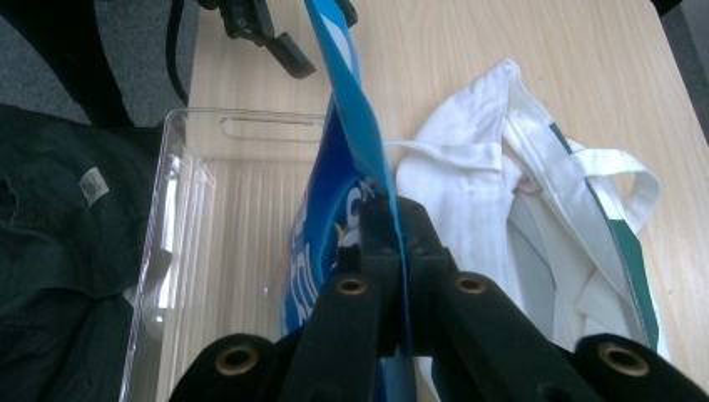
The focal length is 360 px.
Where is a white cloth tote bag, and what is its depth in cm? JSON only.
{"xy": [537, 225], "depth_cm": 34.2}
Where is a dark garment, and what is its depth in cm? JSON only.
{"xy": [77, 170], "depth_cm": 39.5}
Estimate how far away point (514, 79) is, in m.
0.34
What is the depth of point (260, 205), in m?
0.34
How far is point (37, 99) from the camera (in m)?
1.01
